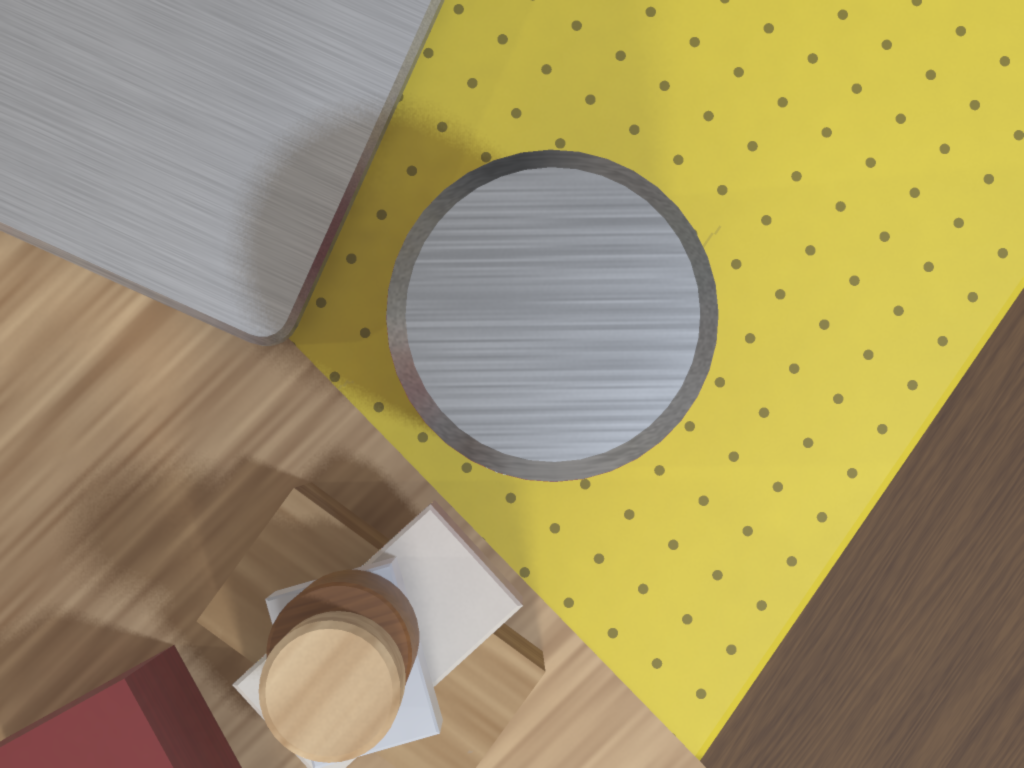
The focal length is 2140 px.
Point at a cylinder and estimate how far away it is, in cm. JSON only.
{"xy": [332, 687], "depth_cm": 39.3}
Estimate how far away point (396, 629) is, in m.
0.415
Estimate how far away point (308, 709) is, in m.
0.393
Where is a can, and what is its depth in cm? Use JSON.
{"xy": [552, 315], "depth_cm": 42.2}
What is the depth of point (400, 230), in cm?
54.4
